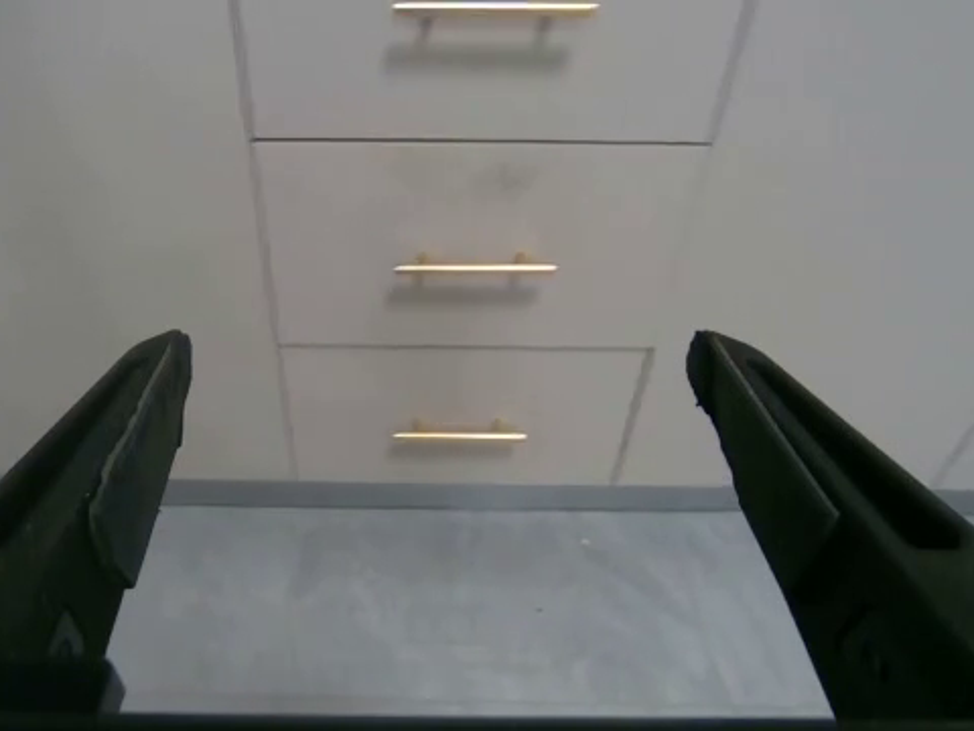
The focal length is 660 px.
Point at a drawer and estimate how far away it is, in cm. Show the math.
Position in the image: (557, 394)
Edge pixels: (290, 414), (625, 418)
Span in the image = √((625 − 290)² + (418 − 414)²) = 335 px
Real span ≈ 37.5 cm
Distance = focal length × real span / span in the image = 660 × 37.5 / 335 = 73.9 cm
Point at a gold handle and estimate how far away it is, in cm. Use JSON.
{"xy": [423, 433], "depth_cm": 74.7}
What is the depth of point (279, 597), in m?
0.82
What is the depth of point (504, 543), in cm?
86.8
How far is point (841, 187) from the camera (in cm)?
57.0
